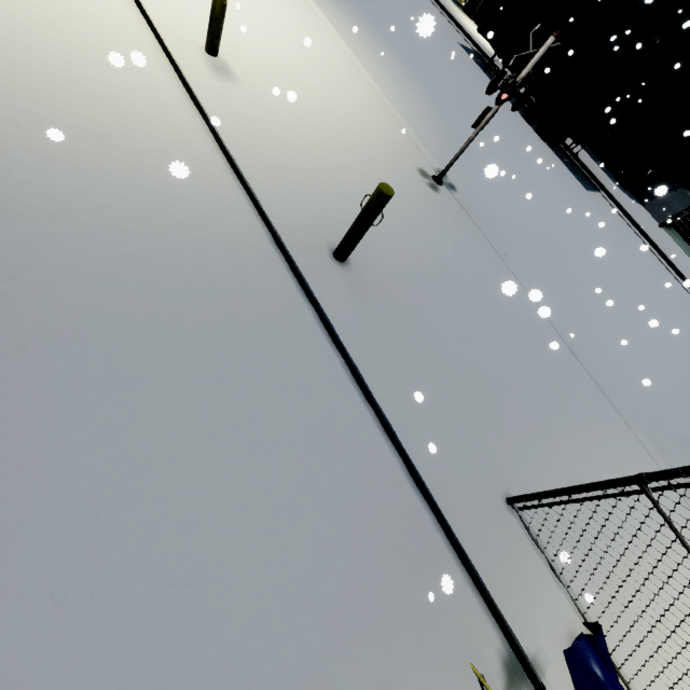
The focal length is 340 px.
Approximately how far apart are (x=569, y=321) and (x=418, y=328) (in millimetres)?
5405

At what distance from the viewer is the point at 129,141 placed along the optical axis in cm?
415

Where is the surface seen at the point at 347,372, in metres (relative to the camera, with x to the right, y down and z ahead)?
(0.03, 0.32, 4.05)

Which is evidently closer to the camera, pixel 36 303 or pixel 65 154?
pixel 36 303

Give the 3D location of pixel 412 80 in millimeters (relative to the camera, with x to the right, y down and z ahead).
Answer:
(2225, -8739, 11391)

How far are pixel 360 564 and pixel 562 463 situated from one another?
3540mm

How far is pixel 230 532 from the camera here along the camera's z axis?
2.72 meters

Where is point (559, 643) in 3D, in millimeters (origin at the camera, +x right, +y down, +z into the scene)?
(2174, 3028, 3504)

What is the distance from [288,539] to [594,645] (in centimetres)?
353

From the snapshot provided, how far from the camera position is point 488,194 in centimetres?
967

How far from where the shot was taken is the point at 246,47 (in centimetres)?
638

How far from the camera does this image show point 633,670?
12.4 feet

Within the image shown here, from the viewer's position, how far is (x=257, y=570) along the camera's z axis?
2680mm

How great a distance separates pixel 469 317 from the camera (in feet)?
18.5

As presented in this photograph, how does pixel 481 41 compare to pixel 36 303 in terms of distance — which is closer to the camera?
pixel 36 303

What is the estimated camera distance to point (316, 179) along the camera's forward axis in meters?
5.41

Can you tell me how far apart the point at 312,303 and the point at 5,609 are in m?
3.43

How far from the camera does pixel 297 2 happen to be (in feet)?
29.1

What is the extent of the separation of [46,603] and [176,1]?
8543 millimetres

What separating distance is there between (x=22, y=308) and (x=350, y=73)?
344 inches

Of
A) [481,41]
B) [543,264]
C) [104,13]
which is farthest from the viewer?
[481,41]

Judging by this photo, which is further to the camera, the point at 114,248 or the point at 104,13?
the point at 104,13

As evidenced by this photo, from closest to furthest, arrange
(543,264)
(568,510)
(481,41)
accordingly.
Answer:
(568,510) → (543,264) → (481,41)
